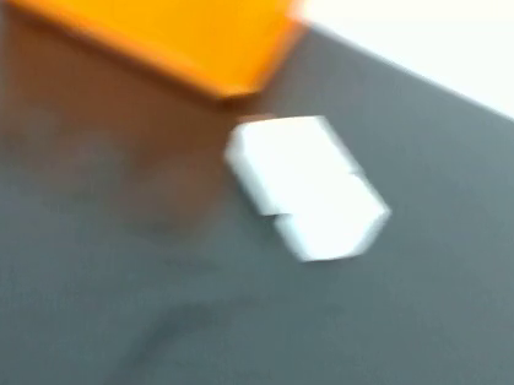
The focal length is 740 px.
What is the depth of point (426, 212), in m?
0.48
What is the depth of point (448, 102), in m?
0.58
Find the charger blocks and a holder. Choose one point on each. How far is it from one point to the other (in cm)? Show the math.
Charger blocks: at (309, 190), depth ≈ 40.6 cm
Holder: at (151, 1), depth ≈ 47.0 cm
Difference across the image ≈ 15.5 cm
Depth difference = 47.0 − 40.6 = 6.4 cm
Distance = √(difference across the image² + depth difference²) = √(15.5² + 6.4²) = 16.8 cm
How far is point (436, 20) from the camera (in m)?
0.58
